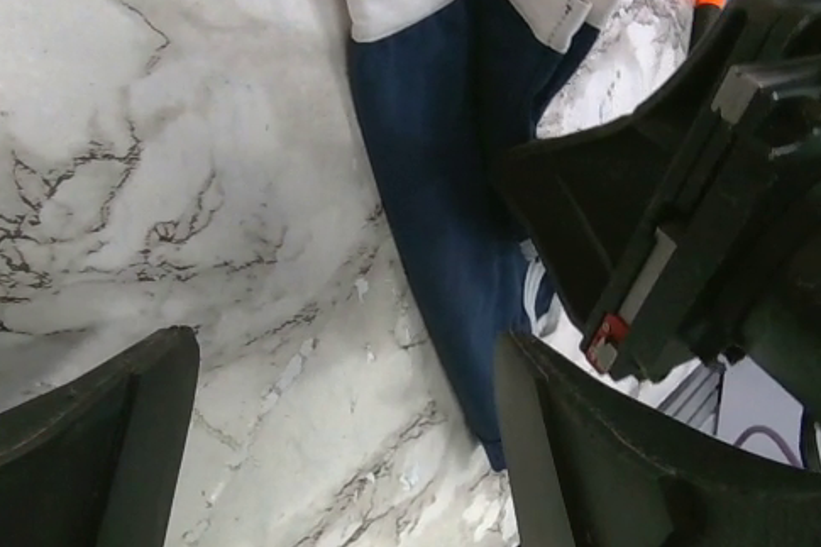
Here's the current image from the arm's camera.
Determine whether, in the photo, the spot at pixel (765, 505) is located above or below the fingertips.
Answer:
In the photo, the spot at pixel (765, 505) is below the fingertips.
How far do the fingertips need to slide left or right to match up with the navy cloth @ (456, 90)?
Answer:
About 3.7 centimetres right.
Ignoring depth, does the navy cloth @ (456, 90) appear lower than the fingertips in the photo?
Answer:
No.
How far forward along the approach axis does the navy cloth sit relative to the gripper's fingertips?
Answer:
Still 12.2 centimetres.
